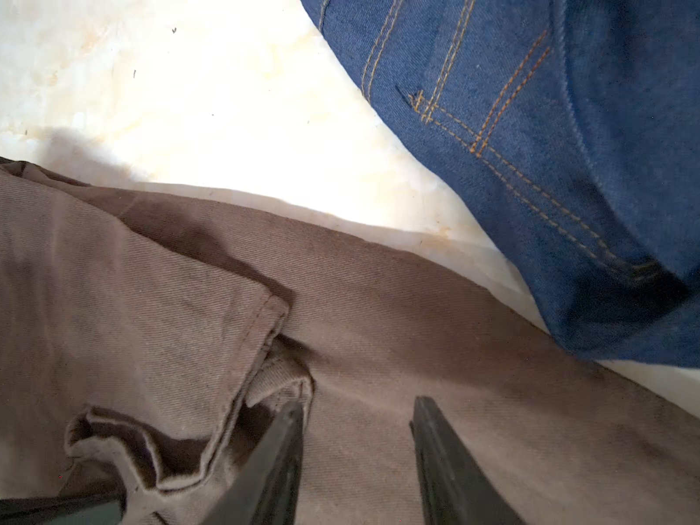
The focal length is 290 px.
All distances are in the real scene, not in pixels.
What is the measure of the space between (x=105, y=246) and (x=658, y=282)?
282 millimetres

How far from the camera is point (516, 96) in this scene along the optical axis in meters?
0.12

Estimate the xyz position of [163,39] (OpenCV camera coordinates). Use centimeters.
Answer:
(-15.7, -17.5, 24.7)

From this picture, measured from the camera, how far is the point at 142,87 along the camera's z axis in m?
0.25

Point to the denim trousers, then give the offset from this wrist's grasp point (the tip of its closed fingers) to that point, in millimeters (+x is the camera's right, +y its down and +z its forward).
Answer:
(591,136), offset (69, -84, -11)

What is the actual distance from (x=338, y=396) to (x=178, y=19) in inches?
12.01

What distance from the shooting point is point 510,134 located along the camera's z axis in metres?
0.12

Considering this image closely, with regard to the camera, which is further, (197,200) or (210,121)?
(210,121)

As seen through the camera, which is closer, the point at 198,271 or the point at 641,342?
the point at 641,342

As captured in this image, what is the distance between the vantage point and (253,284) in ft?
0.57

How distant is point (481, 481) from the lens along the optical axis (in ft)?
0.21

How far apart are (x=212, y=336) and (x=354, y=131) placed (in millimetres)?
149

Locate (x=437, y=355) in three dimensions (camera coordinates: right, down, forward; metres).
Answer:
(0.043, 0.043, 0.144)

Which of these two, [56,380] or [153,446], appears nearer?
[153,446]

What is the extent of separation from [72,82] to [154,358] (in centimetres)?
26.5

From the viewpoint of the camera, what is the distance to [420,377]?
0.478 ft

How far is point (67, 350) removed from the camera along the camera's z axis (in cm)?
19.8

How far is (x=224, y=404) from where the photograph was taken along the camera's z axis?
0.16m
